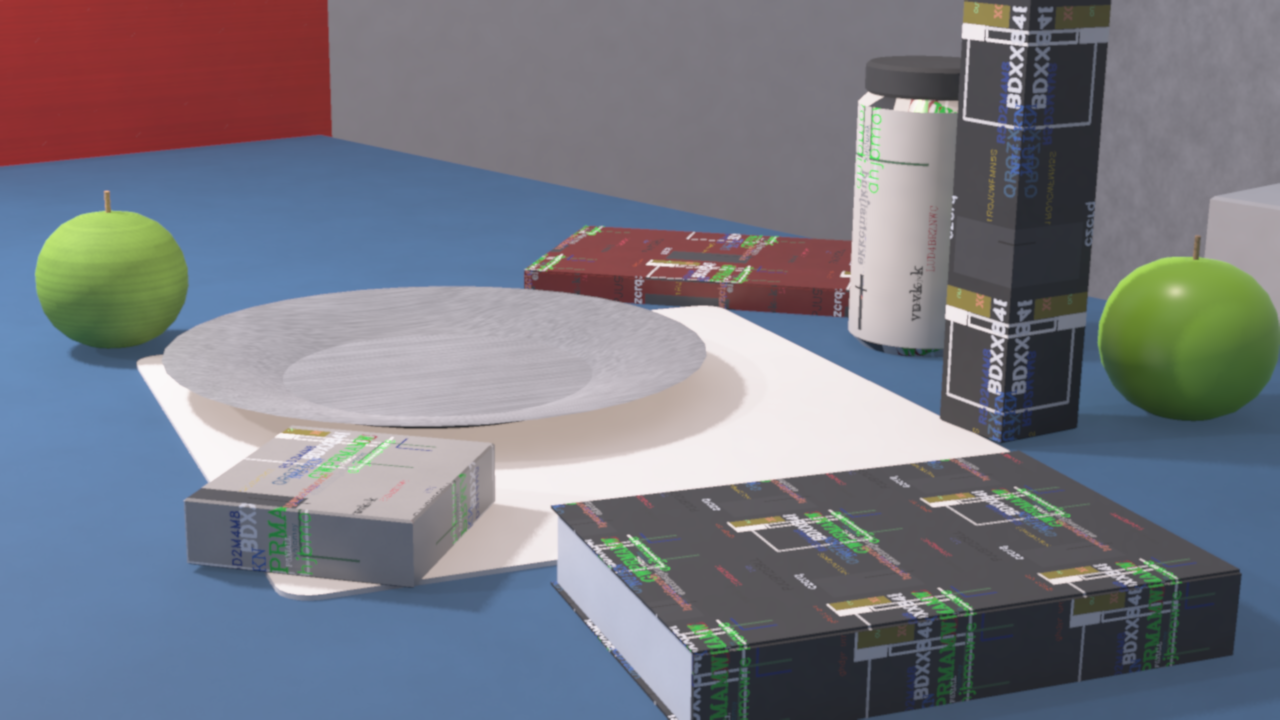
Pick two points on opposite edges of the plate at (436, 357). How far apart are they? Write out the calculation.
Actual span ~ 23.7 cm
Edge pixels: (163, 357), (705, 357)
Apparent span = 705 - 163 = 542 px
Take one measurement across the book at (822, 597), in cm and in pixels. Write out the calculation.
Actual span ~ 19.1 cm
Edge pixels: (587, 625), (1210, 553)
Apparent span = sqrt((1210 - 587)**2 + (625 - 553)**2) = 627 px
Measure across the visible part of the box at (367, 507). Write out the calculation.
Actual span ~ 9.8 cm
Edge pixels: (195, 493), (479, 517)
Apparent span = sqrt((479 - 195)**2 + (517 - 493)**2) = 285 px
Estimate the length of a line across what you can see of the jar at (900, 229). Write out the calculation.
Actual span ~ 14.2 cm
Edge pixels: (893, 354), (911, 56)
Apparent span = sqrt((911 - 893)**2 + (354 - 56)**2) = 299 px
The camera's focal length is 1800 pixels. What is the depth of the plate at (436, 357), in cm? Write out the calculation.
Depth = focal length * actual span / apparent span = 1800 * 23.7 / 542 = 78.7 cm
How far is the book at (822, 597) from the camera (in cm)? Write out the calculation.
Depth = focal length * actual span / apparent span = 1800 * 19.1 / 627 = 54.8 cm
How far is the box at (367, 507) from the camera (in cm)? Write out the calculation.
Depth = focal length * actual span / apparent span = 1800 * 9.8 / 285 = 61.9 cm
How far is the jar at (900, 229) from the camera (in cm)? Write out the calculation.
Depth = focal length * actual span / apparent span = 1800 * 14.2 / 299 = 85.5 cm
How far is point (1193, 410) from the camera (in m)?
0.754
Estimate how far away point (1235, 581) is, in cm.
53.5
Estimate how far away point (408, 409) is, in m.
0.757
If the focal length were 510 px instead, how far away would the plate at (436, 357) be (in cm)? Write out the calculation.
Depth = focal length * actual span / apparent span = 510 * 23.7 / 542 = 22.3 cm
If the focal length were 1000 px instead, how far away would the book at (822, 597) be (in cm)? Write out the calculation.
Depth = focal length * actual span / apparent span = 1000 * 19.1 / 627 = 30.5 cm
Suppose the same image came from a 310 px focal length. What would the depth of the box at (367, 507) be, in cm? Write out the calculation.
Depth = focal length * actual span / apparent span = 310 * 9.8 / 285 = 10.7 cm
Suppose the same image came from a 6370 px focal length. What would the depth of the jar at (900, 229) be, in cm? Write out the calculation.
Depth = focal length * actual span / apparent span = 6370 * 14.2 / 299 = 302.5 cm
